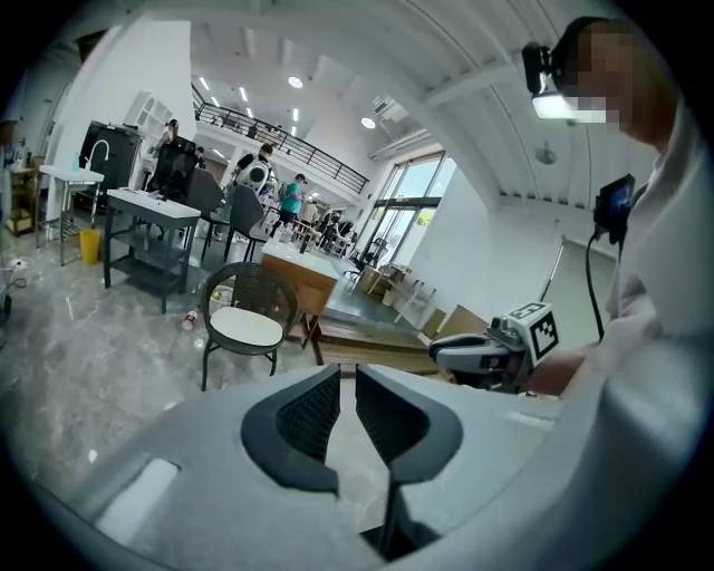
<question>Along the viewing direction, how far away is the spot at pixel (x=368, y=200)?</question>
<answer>598.5 cm</answer>
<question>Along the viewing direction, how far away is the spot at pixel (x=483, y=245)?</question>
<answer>222.0 cm</answer>
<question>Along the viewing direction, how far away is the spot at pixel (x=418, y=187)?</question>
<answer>419.7 cm</answer>
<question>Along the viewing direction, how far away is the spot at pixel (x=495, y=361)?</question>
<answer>11.4 cm</answer>
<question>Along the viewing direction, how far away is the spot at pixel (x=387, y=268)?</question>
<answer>358.2 cm</answer>
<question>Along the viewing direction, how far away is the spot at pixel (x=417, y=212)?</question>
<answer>402.4 cm</answer>
